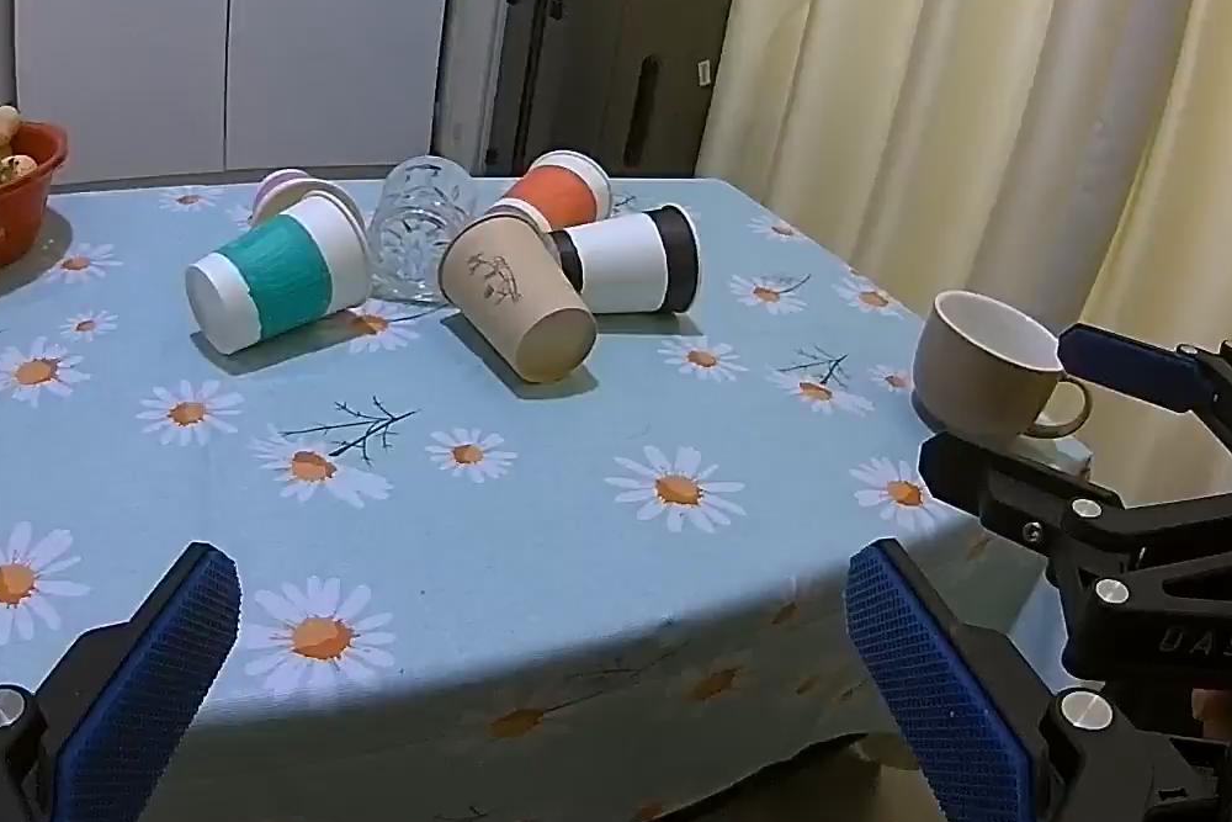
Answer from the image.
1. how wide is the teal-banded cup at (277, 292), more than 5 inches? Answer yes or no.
no
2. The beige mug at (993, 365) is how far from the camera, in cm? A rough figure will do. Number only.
39
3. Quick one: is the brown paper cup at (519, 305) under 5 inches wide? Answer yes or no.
yes
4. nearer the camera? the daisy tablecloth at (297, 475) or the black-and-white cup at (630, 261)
daisy tablecloth
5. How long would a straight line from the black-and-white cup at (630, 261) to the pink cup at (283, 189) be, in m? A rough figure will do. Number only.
0.22
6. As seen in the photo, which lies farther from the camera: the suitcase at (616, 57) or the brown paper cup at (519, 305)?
suitcase
